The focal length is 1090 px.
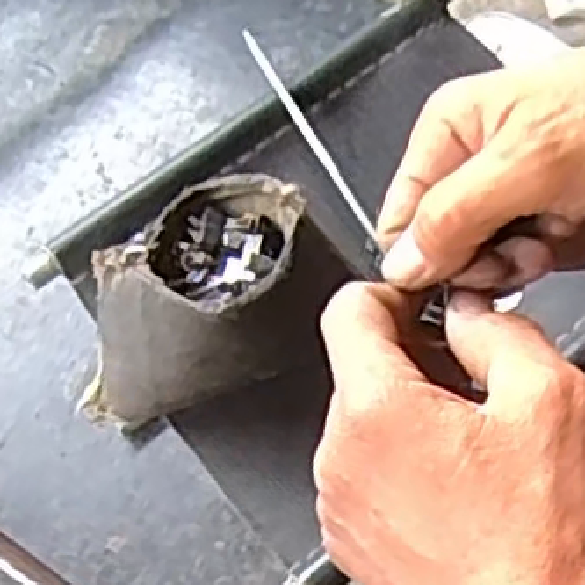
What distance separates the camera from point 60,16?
957mm

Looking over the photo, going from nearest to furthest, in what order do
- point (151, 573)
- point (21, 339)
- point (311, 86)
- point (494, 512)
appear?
point (494, 512) < point (311, 86) < point (151, 573) < point (21, 339)

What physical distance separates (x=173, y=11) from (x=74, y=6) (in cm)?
8.7

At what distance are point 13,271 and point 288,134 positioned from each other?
12.34 inches

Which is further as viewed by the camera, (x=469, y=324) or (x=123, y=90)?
(x=123, y=90)

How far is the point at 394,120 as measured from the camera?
2.050ft

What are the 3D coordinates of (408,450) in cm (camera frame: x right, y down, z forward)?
(3.3, 4.5, 30.9)

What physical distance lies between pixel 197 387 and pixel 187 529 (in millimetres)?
238

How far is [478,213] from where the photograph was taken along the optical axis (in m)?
0.336

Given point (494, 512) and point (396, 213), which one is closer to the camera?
point (494, 512)

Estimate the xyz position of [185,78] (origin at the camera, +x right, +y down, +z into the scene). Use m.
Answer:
(-0.089, -0.177, 0.917)

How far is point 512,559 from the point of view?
294mm

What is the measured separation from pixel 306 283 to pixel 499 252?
14.0 cm

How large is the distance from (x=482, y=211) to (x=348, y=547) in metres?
0.111

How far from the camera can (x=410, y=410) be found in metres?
0.313

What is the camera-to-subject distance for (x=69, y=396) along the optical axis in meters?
0.778

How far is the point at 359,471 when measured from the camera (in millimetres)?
318

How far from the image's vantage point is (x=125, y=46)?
0.941 meters

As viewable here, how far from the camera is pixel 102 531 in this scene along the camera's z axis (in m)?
0.724

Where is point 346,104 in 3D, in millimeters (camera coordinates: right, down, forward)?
(30, -105, 624)

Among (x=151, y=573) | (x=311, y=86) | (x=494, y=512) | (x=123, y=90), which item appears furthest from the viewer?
(x=123, y=90)

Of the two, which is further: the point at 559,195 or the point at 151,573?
the point at 151,573

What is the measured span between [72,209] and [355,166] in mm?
320
